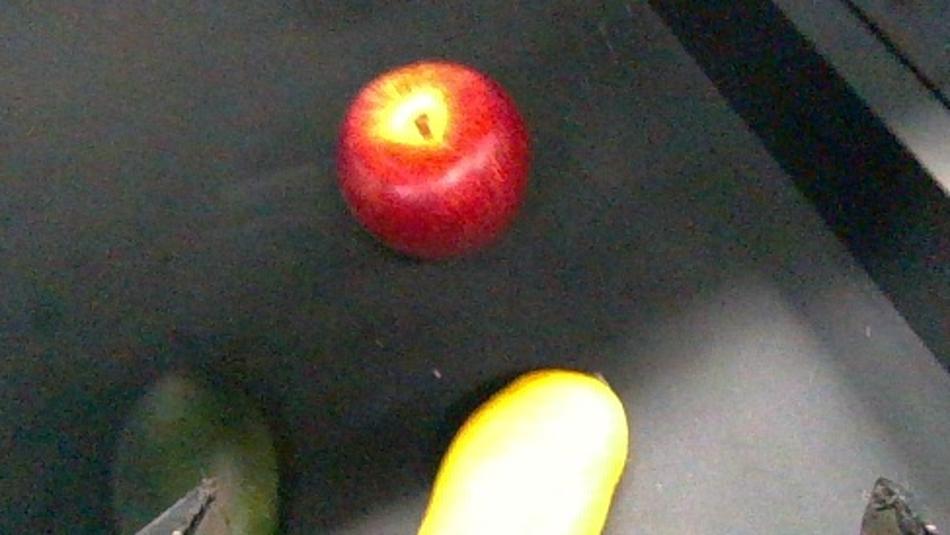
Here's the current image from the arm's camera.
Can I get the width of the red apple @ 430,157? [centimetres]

7.9 centimetres

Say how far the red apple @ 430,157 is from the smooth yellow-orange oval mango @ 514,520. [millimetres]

141 millimetres

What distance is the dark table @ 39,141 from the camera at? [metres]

0.394 metres

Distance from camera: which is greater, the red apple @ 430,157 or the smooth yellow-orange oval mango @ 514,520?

The red apple

